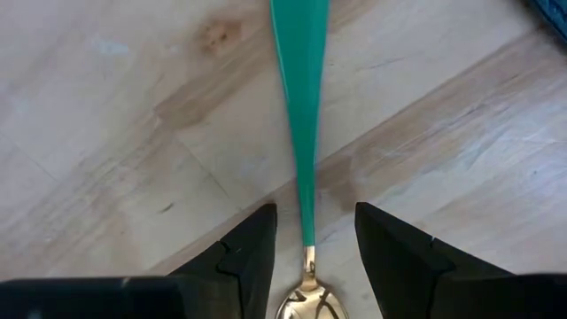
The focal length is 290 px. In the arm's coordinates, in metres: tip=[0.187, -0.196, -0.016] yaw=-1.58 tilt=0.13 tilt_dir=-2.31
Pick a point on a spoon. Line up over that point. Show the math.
Spoon: pixel (301, 133)
Where the gripper would land: (310, 207)
Gap right in the image ≈ -0.004 m
Gap up in the image ≈ 0.031 m
Image right, in the arm's axes = (cos(yaw), sin(yaw)) = (cos(-1.58), sin(-1.58)) = (-0.009, -1.000)
Image up, in the arm's axes = (-sin(yaw), cos(yaw)) = (1.000, -0.009)
Move = gap right * image right + gap up * image up = -0.004 * (-0.009, -1.000) + 0.031 * (1.000, -0.009) = (0.031, 0.004) m
Target = tip + move = (0.187, -0.196) + (0.031, 0.004) = (0.218, -0.192) m
Distance to move = sqrt(0.031^2 + 0.004^2) = 0.031 m
Lined up before the move (within 0.02 m)? 0.031 >= 0.02, so no
